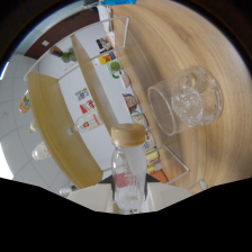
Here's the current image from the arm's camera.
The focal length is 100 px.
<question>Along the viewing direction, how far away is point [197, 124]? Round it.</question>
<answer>about 3 inches</answer>
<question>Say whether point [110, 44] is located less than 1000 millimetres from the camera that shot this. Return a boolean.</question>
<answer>true</answer>
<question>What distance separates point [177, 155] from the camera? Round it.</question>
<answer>about 12 inches</answer>
